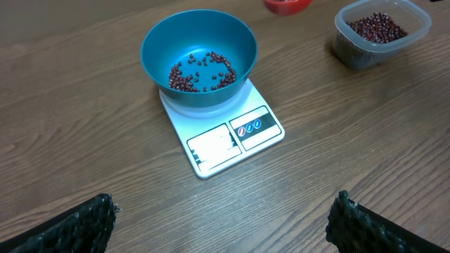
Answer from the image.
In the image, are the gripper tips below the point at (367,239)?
No.
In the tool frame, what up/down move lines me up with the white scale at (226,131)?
3.5in down.
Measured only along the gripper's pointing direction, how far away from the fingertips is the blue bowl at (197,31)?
Roughly 13.8in.
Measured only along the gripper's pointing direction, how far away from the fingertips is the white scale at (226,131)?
Roughly 9.7in.
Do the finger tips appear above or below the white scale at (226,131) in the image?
Below.
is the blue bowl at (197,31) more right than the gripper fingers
no
